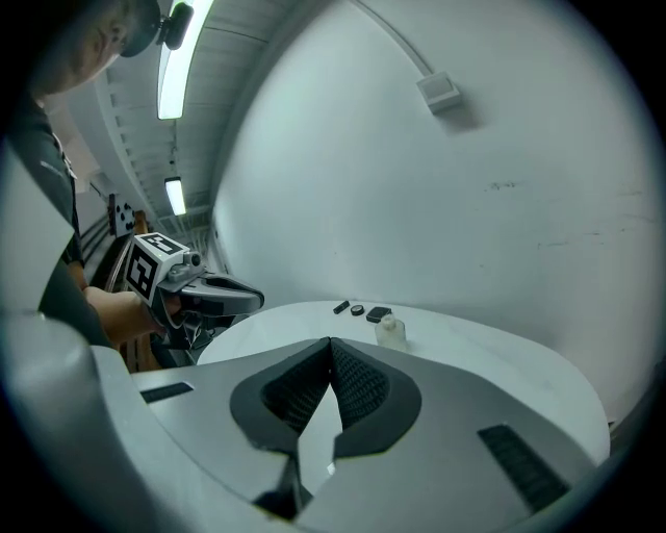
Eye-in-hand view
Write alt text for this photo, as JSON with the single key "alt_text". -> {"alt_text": "Fisheye view from a gripper facing a white table with a few small items, beside a person holding another gripper with black-and-white square markers."}
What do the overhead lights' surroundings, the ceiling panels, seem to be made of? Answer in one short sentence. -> The ceiling looks like it is made of pale corrugated metal panels.
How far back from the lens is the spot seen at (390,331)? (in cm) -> 30.8 centimetres.
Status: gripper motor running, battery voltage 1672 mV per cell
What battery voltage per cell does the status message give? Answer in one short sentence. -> The status message gives a battery voltage of 1672 mV per cell.
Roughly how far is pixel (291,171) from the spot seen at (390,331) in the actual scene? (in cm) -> Estimated: 79.0 centimetres.
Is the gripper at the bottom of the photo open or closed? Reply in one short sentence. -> The gripper looks closed or nearly closed, with its fingertips meeting.
